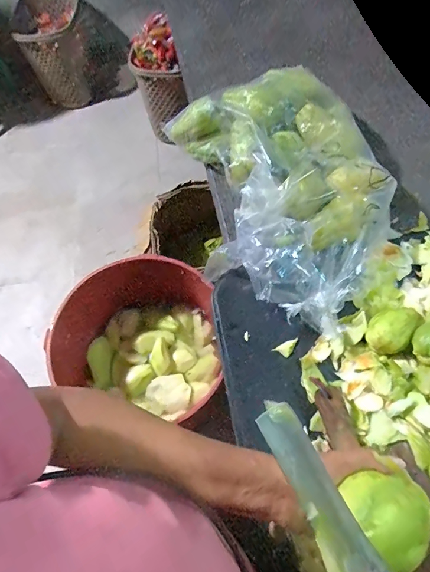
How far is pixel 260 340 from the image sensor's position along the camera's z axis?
661mm

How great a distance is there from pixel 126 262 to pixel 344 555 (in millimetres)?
853

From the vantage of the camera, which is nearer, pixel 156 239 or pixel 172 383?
pixel 172 383

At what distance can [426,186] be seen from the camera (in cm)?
86.4

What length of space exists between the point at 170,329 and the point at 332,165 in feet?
2.19

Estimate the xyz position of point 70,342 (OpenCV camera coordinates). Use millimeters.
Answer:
(-422, 165, 1058)

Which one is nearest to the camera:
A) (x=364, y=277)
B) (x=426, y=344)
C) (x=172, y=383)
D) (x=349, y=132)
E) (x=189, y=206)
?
(x=426, y=344)

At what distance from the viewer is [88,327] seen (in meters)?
1.06

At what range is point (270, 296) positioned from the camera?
0.60 metres

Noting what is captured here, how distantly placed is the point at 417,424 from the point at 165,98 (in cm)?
182.1

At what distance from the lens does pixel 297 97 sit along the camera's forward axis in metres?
0.78

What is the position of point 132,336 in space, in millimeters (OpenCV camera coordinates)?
(-252, 153, 1099)

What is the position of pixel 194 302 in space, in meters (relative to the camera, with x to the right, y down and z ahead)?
(-0.065, 0.052, 1.115)

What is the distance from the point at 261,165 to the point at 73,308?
0.67 metres

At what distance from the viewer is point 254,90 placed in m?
0.78

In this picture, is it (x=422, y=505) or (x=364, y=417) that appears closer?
(x=422, y=505)

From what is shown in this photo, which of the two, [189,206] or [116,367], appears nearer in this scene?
[116,367]

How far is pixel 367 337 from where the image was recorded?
0.60 metres

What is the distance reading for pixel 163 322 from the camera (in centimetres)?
110.7

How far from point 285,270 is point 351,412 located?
9.71 inches

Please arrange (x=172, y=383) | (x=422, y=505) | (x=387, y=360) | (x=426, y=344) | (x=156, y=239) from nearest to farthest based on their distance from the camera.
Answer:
(x=422, y=505) → (x=426, y=344) → (x=387, y=360) → (x=172, y=383) → (x=156, y=239)

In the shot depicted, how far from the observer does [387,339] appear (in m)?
0.58

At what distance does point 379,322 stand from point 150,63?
1679mm
